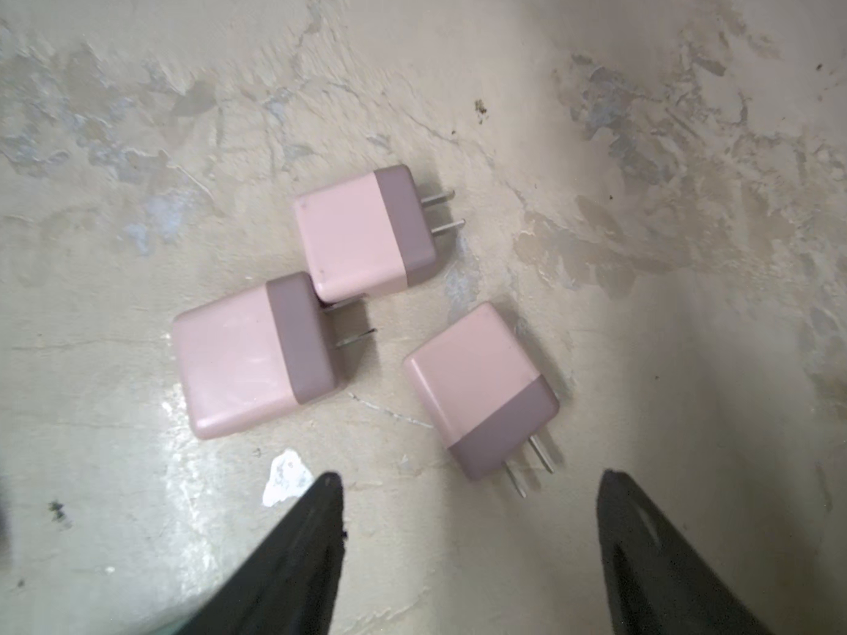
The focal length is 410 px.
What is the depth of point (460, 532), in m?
0.154
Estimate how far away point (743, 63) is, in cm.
24.2
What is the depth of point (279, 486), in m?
0.149
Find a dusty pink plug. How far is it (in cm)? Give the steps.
Position in the image: (487, 396)
Opposite edges: (442, 439), (539, 372)
Apparent size = √((539 − 442)² + (439 − 372)²) = 118 px
Physical size ≈ 4.0 cm
Distance = focal length × physical size / apparent size = 410 × 4.0 / 118 = 13.9 cm
